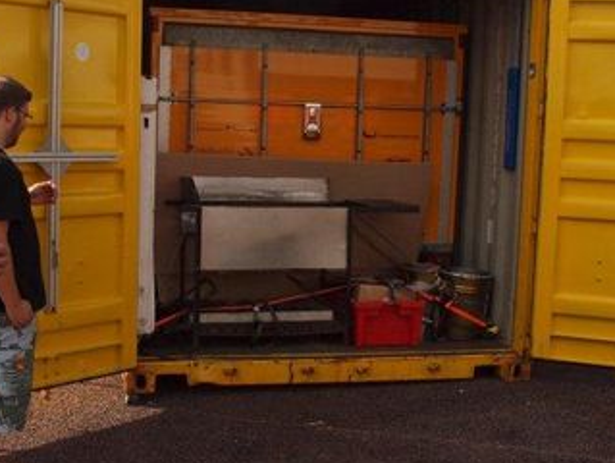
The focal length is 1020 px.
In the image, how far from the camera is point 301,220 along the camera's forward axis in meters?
7.37

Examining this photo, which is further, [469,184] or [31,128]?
[469,184]

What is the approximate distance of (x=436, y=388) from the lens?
272 inches

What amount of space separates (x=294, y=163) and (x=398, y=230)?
1018 mm

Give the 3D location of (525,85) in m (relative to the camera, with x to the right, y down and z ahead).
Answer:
(1.47, -0.98, 6.89)

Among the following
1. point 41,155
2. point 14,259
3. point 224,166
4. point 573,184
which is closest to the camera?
point 14,259

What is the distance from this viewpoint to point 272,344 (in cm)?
740

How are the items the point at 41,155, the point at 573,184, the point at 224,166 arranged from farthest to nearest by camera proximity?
the point at 224,166 > the point at 573,184 > the point at 41,155

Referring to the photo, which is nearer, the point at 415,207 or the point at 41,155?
the point at 41,155

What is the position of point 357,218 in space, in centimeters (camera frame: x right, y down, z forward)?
(40, -10, 818)

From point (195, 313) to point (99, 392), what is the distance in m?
0.81

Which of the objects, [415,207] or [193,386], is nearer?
[193,386]

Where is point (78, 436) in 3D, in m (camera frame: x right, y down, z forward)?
(-1.29, 1.15, 5.77)

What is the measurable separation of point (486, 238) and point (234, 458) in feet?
10.6

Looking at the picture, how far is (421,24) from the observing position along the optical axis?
8288mm

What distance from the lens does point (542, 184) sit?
22.0 feet

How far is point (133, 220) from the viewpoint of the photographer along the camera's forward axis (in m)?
6.00

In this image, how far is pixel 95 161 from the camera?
5736 mm

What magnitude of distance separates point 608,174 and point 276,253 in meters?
2.34

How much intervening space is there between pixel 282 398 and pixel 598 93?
2841 millimetres

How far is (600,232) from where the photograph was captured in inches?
263

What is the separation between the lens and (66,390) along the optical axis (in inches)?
266

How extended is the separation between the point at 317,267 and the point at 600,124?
88.9 inches
